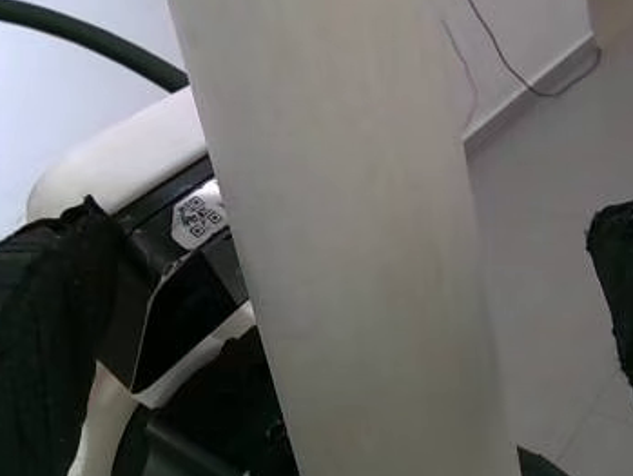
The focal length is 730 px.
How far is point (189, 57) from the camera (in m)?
0.08
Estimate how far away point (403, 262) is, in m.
0.08
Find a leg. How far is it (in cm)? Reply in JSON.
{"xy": [329, 146], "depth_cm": 7.7}
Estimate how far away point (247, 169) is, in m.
0.08
